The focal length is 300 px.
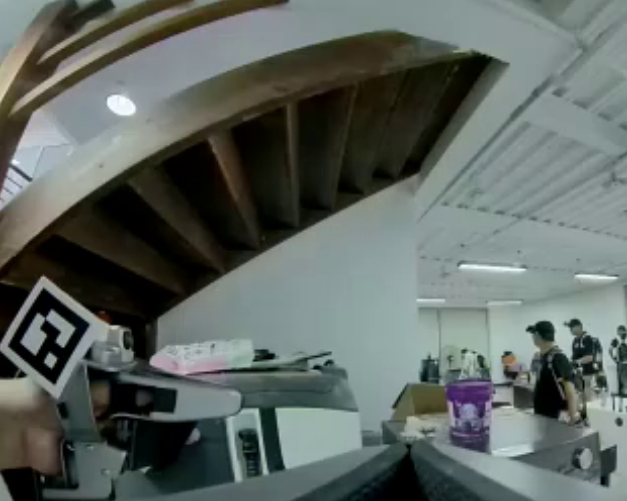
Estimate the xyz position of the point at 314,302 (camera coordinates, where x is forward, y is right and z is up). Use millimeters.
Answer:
(2021, 0, -334)

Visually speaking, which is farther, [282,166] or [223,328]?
[223,328]

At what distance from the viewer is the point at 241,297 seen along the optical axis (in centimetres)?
200.1

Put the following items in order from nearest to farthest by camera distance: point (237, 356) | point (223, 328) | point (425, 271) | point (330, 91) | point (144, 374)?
point (144, 374)
point (237, 356)
point (330, 91)
point (223, 328)
point (425, 271)

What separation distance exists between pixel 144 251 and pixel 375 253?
1.406 meters

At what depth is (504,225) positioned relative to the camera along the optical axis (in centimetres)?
309.5

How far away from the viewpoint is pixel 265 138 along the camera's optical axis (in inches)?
48.59

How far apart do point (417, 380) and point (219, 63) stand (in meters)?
2.072

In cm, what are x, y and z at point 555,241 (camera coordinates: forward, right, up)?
(324.8, 315.4, 22.8)

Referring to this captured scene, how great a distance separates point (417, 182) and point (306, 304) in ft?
4.136

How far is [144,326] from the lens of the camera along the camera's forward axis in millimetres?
1934

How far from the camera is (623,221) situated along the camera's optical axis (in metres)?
2.432

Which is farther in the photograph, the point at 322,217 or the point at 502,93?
the point at 322,217

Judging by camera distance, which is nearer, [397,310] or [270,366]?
[270,366]

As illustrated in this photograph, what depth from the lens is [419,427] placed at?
2.869ft

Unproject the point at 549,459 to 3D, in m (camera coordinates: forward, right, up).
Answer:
(0.517, 0.583, -0.548)

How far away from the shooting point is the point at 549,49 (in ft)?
3.114

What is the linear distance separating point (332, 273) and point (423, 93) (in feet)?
4.031

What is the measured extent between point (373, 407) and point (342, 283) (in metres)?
0.864

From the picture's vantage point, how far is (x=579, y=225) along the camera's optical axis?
280.6 centimetres

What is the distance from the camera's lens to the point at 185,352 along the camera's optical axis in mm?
845

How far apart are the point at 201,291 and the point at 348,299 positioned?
37.57 inches

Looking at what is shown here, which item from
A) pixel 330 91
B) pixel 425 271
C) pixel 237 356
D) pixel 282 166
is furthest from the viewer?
pixel 425 271
